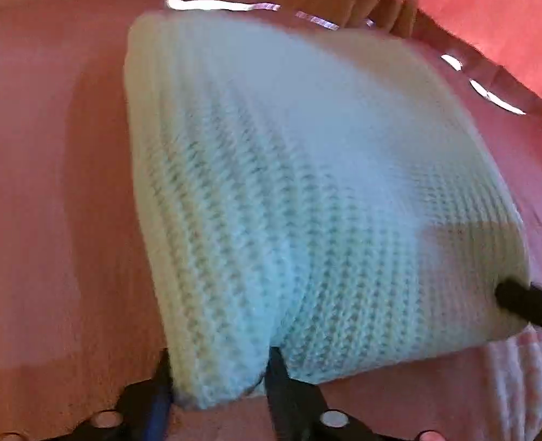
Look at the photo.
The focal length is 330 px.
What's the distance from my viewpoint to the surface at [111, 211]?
17.2 cm.
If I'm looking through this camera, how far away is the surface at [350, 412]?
15.3 cm.
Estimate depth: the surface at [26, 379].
11.0 cm.
